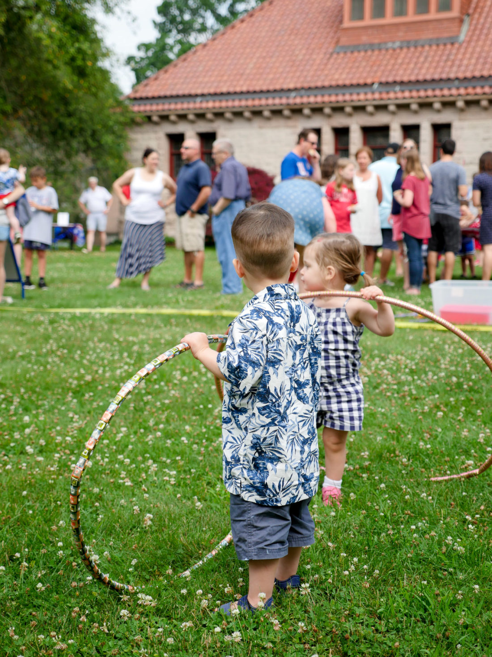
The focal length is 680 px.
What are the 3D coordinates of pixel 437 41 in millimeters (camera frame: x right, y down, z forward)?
(6675, -9986, 23812)

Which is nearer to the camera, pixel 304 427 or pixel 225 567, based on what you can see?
pixel 304 427

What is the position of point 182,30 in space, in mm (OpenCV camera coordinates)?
(-5445, -25448, 58406)

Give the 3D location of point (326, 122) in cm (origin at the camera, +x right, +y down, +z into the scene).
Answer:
(289, -739, 2462)

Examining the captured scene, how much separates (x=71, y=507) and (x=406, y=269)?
9.37 m

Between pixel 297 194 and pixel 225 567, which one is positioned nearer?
pixel 225 567

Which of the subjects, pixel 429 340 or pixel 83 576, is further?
pixel 429 340

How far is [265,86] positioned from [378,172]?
14194 mm

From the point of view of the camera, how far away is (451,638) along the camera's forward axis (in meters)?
2.58

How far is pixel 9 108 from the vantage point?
22.6 meters

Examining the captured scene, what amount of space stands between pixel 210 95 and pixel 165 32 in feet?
118

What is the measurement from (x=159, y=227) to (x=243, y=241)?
9.48m

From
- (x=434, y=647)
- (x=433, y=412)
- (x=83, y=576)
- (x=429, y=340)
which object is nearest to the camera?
(x=434, y=647)

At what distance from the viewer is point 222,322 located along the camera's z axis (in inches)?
328

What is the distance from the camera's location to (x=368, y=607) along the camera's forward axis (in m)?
2.78

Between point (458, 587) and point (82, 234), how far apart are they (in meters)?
23.3

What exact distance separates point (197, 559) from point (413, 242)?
830cm

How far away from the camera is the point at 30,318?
29.7 feet

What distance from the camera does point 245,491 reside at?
2611mm

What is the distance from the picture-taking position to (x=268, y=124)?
25469 mm

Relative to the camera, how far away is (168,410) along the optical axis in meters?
5.25

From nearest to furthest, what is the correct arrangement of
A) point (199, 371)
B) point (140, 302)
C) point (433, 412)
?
point (433, 412)
point (199, 371)
point (140, 302)

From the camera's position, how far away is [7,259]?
10.7 metres
